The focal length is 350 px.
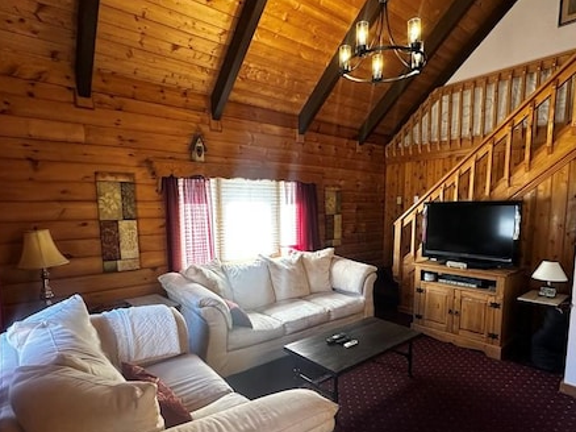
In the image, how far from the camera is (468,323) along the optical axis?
3402 mm

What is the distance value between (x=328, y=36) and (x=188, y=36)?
5.02 ft

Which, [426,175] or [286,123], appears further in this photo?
[426,175]

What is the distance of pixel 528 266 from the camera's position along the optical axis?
3575 millimetres

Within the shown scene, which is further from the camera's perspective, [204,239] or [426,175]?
[426,175]

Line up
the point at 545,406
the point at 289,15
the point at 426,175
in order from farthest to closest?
the point at 426,175 → the point at 289,15 → the point at 545,406

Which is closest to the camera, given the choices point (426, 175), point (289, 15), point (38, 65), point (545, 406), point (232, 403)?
point (232, 403)

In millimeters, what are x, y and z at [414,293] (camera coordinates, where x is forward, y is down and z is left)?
(3893, 892, -1456)

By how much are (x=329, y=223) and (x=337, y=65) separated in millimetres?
2089

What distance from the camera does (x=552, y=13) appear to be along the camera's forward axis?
4503 mm

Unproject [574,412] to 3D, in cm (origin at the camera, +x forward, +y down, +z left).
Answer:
(228, 139, -203)

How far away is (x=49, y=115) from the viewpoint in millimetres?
3132

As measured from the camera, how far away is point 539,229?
353 cm

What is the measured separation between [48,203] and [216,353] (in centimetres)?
192

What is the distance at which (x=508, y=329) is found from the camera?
3272 millimetres

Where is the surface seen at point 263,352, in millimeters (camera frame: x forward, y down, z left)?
(2964, 1192, 205)

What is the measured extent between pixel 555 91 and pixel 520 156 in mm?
1161

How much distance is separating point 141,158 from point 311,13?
2.25 metres

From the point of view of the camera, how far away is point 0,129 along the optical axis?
2.93 metres

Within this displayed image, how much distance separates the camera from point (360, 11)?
397 cm

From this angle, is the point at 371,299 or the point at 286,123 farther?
the point at 286,123

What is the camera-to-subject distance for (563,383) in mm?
2551

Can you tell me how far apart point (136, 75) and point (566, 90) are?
481 centimetres
